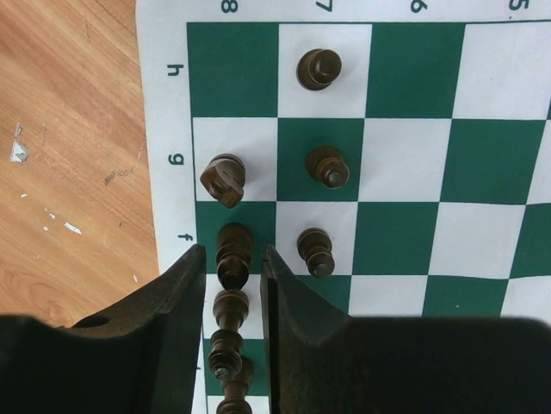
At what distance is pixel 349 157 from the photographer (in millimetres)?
166

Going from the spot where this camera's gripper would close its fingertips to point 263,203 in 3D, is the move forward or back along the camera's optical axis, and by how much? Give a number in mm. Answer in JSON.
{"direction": "forward", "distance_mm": 22}

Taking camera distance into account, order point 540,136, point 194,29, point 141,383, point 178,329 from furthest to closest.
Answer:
point 540,136 → point 194,29 → point 178,329 → point 141,383

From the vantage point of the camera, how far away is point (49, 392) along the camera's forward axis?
37 millimetres

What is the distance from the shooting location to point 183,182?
0.17 m

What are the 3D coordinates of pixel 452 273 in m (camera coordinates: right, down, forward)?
(0.086, 0.032, 0.186)

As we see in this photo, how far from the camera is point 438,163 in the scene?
169mm

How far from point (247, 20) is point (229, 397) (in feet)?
0.56

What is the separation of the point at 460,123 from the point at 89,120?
16.0cm

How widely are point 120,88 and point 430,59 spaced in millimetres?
130

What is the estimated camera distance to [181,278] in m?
0.10

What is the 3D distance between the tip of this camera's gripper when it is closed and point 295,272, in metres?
0.04

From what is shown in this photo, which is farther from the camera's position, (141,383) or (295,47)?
(295,47)

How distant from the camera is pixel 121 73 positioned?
151 mm

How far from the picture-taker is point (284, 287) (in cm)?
9.7

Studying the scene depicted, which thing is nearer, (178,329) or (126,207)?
(178,329)

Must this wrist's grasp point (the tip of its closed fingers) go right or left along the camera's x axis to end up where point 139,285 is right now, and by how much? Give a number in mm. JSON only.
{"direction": "left", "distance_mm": 51}

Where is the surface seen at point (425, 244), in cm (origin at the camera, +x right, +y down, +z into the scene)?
(7.1, 1.8, 18.1)

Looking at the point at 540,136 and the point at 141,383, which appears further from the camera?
the point at 540,136

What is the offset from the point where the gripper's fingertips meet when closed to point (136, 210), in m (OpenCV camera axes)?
(-0.048, -0.017, 0.021)

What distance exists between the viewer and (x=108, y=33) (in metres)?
0.15

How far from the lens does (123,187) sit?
16.6 centimetres

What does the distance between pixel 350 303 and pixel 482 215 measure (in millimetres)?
74

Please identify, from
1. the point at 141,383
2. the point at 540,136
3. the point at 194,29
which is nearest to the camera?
the point at 141,383

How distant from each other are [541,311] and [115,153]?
0.22 meters

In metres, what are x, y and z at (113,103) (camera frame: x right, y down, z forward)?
(-0.070, -0.045, 0.155)

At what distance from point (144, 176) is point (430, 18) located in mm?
136
